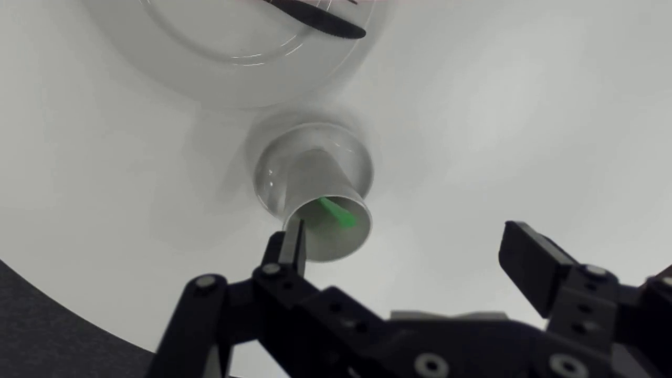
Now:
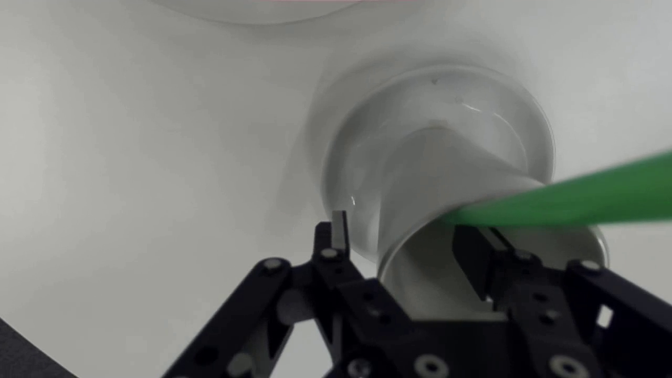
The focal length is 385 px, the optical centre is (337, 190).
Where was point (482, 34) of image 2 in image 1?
[344, 108]
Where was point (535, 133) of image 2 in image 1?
[368, 160]
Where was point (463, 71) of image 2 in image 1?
[333, 126]
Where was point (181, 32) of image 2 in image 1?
[172, 87]
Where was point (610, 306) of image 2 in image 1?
on the gripper
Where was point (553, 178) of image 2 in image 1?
[379, 182]
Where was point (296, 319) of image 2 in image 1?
on the gripper
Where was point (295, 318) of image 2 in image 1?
on the gripper
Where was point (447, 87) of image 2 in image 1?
[324, 133]
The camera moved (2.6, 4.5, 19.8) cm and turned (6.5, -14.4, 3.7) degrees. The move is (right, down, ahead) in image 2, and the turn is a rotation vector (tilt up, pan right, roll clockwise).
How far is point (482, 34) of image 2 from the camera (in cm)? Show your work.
Match in image 1: (344, 108)
Lens distortion: small
Corrected for the turn = (344, 108) rotated by (-6.5, 14.4, -3.7) degrees = (438, 147)
Shift in y = 147 - 34 = 113 px
Pixels from centre = 147 - 190 = -43 px
Depth = (focal length * move down - pixels from centre * move ahead) / shift = (385 * 4.5 - (-43) * 19.8) / 113 = (1732.5 - (-851.4)) / 113 = 2583.9 / 113 = 22.9 cm
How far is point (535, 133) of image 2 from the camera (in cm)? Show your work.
Match in image 1: (368, 160)
Lens distortion: small
Corrected for the turn = (368, 160) rotated by (-6.5, 14.4, -3.7) degrees = (469, 198)
Shift in x = 469 - 535 = -66 px
Pixels from centre = 469 - 337 = 132 px
Depth = (focal length * move right - pixels from centre * move ahead) / shift = (385 * 2.6 - 132 * 19.8) / (-66) = (1001 - 2613.6) / (-66) = -1612.6 / (-66) = 24.4 cm
